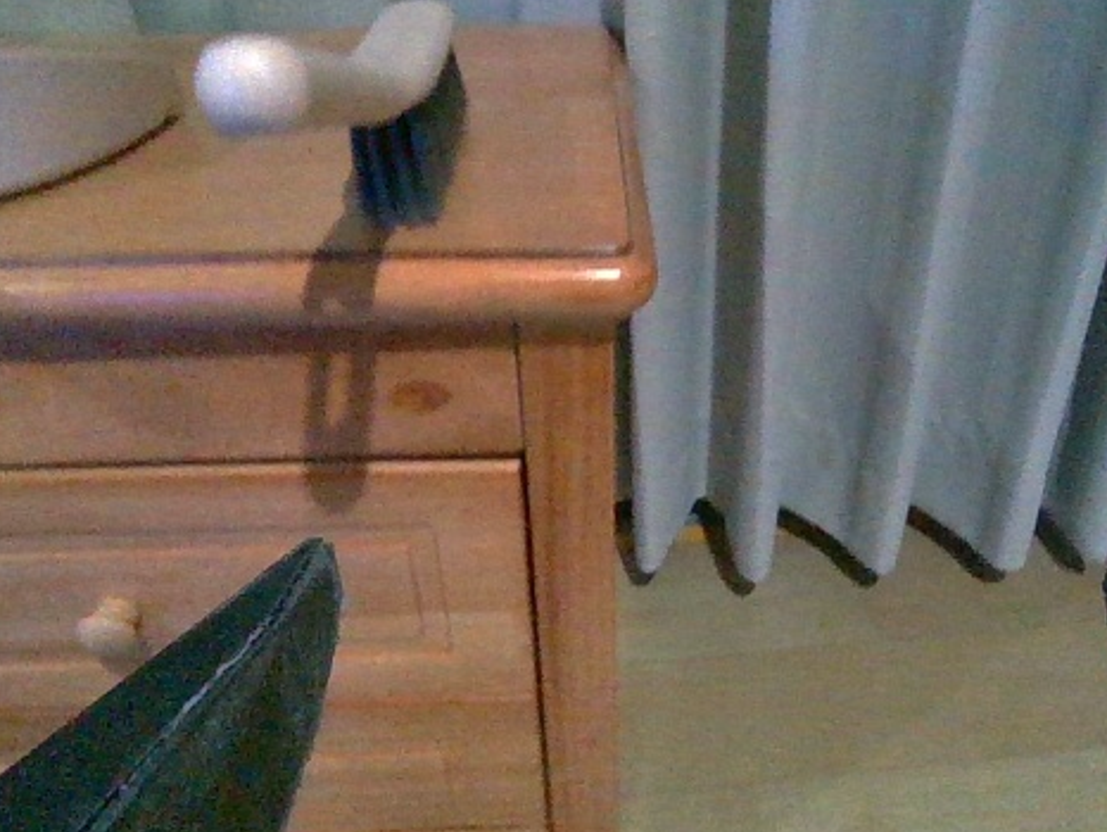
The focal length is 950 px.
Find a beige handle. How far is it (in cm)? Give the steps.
Location: (108, 633)
Opposite edges: (95, 655), (139, 611)
Apparent size = √((139 - 95)² + (655 - 611)²) = 62 px
Real size ≈ 2.6 cm
Depth = focal length · real size / apparent size = 950 · 2.6 / 62 = 39.8 cm
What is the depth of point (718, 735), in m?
0.796
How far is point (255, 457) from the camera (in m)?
0.388
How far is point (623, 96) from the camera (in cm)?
55.7
